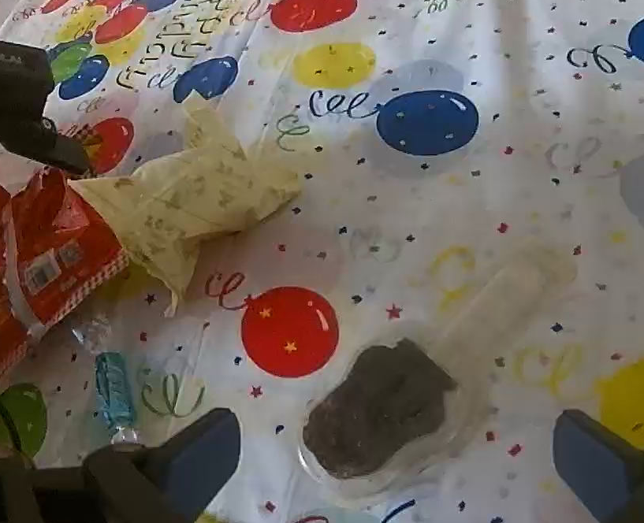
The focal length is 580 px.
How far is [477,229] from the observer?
7.91 inches

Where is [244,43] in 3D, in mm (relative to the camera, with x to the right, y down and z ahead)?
(-44, -118, 303)

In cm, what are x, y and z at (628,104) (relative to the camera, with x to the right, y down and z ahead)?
(11.8, -6.3, 20.3)

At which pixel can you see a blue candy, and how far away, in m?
(117,387), 0.221 m

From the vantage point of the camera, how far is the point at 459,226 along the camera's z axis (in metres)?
0.204

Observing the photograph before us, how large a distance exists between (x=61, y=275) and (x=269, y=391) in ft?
0.342

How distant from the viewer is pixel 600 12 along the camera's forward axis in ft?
0.761

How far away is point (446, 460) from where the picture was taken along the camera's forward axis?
167mm

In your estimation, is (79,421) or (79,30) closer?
(79,421)

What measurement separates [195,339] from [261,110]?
4.47 inches

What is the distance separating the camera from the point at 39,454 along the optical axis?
22.4 cm

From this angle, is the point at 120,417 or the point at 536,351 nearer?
the point at 536,351

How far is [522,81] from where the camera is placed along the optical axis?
0.740 ft

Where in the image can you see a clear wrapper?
(379,415)

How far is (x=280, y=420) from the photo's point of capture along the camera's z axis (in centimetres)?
19.3

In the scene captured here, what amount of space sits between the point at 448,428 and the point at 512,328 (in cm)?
3.8

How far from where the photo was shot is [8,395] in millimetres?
248

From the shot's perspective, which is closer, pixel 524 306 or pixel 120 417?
pixel 524 306

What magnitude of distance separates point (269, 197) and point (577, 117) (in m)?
0.123

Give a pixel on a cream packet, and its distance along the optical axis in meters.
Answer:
(191,202), 0.207 meters
